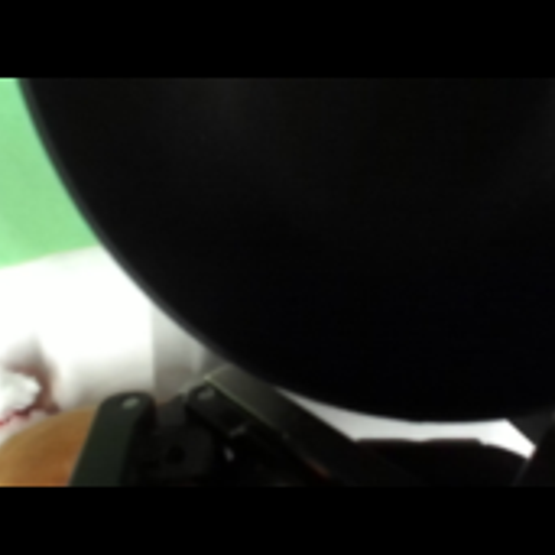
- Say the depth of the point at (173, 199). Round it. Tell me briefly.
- 10cm from the camera.
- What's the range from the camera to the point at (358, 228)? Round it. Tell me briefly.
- Depth: 13cm.
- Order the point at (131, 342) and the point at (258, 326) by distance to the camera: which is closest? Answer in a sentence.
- The point at (258, 326) sits closer.
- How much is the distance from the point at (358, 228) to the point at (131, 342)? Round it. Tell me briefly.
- About 9cm, straight-line.
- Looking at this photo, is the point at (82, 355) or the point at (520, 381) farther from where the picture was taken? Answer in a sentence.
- The farther one is the point at (82, 355).
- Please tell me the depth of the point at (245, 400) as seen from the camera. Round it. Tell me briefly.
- 9cm.
